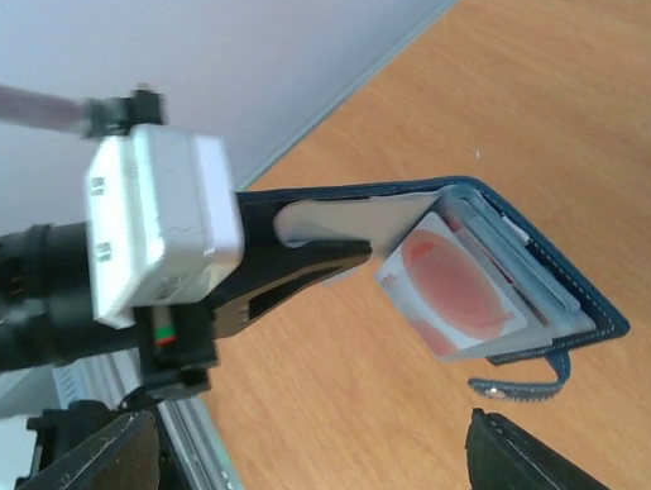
**The spot at pixel 579,237 is it farther from camera than the spot at pixel 287,241? (Y/N)**
Y

**Please report the distance between the lens and the spot at pixel 378,138.**
59.5 cm

**Is the spot at pixel 412,436 in front of the spot at pixel 309,57, as seen from the camera? (Y/N)**
Y

**From this vantage point, how far off is the spot at pixel 398,218?**
19.8 cm

**camera to the spot at pixel 314,409 distance pls**
46.5 cm

